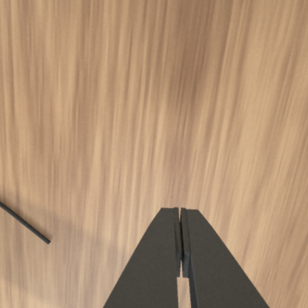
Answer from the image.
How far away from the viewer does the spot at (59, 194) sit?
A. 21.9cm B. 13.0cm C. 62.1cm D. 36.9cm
A
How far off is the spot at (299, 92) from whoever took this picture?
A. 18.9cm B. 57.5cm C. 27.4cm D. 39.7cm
A
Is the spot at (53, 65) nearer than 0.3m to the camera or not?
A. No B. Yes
B
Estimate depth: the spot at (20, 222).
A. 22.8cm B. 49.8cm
A
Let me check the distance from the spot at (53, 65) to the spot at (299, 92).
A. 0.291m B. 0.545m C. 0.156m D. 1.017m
C
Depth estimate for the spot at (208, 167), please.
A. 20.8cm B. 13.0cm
A
